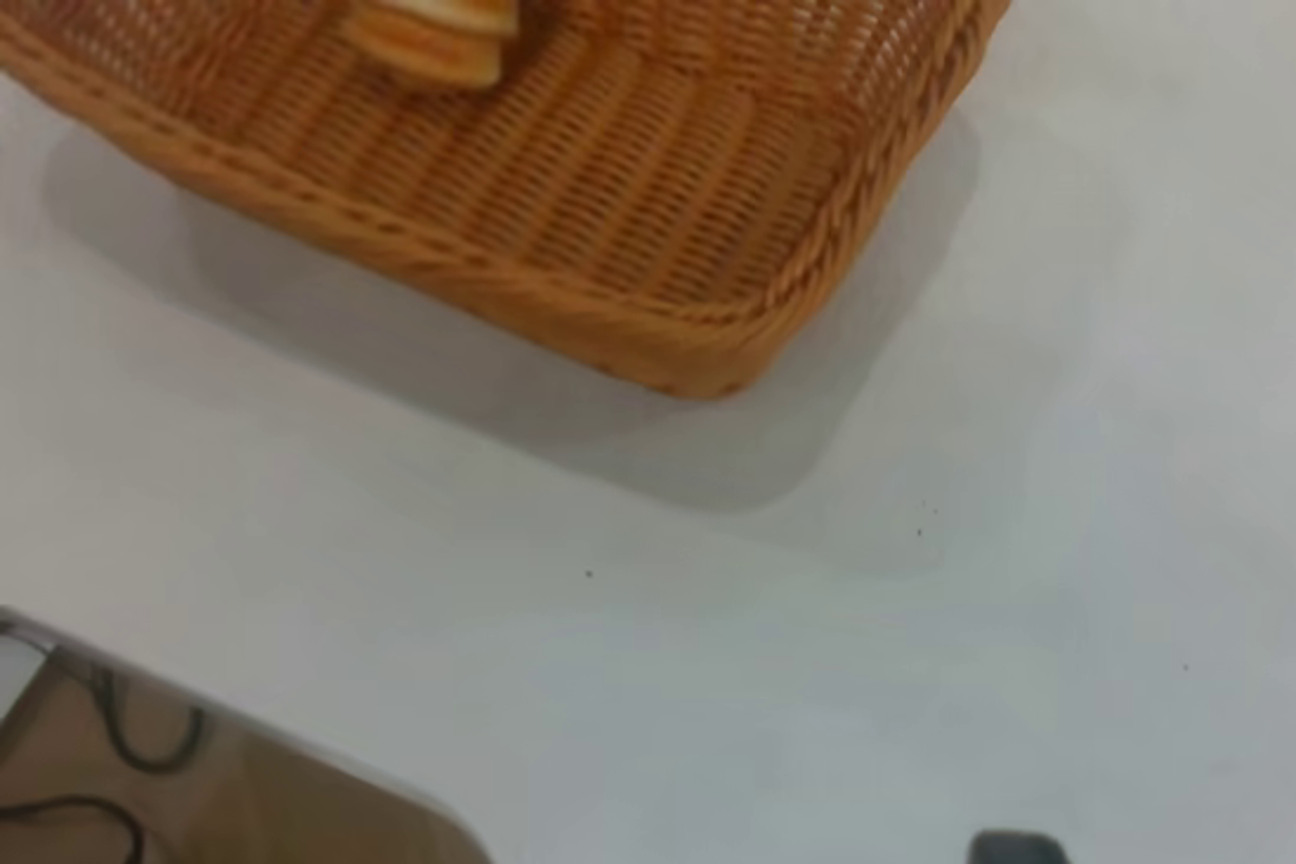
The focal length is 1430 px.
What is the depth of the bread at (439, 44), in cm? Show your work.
Physical span ≈ 5.1 cm
Endpoints: (352, 44), (506, 44)
Span in pixels = 506 - 352 = 154 px
Depth = focal length * physical span / span in pixels = 1430 * 5.1 / 154 = 47.4 cm
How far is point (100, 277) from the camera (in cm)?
48.9
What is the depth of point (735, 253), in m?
0.493
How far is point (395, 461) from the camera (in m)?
0.465
